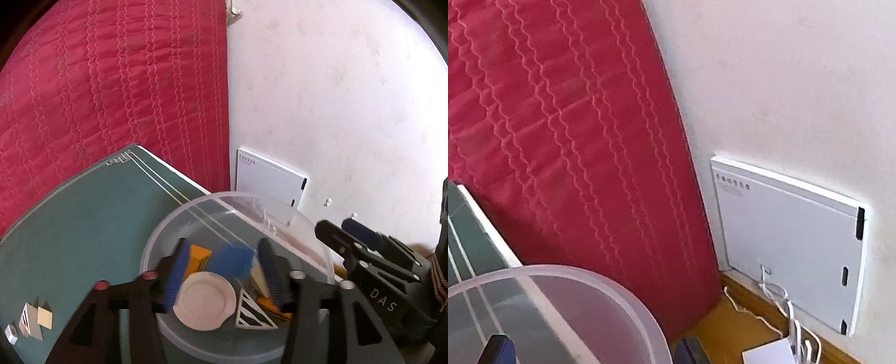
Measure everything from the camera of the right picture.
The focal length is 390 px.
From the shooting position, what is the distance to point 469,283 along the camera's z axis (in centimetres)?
24.2

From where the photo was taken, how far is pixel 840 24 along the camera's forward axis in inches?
20.13

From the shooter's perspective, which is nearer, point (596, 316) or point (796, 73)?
point (596, 316)

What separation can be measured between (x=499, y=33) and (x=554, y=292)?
1.824 ft

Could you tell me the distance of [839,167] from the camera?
2.096 ft

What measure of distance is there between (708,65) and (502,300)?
650 mm

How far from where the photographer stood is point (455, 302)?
23.7cm

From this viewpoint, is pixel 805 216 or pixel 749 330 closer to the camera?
pixel 805 216

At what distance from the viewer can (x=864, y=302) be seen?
699mm

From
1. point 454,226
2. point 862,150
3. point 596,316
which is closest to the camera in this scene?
point 596,316

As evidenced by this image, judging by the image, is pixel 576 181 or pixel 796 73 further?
pixel 576 181

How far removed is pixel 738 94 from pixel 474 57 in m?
0.50

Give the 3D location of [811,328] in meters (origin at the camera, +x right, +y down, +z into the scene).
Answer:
(0.357, 0.337, 0.859)

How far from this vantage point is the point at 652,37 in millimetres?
817

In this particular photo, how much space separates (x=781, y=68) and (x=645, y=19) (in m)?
0.33

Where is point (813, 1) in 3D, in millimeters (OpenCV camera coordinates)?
(228, -281, 524)

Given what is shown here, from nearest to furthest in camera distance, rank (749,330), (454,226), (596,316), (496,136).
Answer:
(596,316) < (454,226) < (496,136) < (749,330)

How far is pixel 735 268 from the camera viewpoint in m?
1.04

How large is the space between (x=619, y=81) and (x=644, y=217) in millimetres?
313

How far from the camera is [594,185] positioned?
0.79m

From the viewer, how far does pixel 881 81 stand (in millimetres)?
502

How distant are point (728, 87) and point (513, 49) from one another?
417 mm

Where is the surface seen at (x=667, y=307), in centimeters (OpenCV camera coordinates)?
(-0.5, 33.3, 99.8)
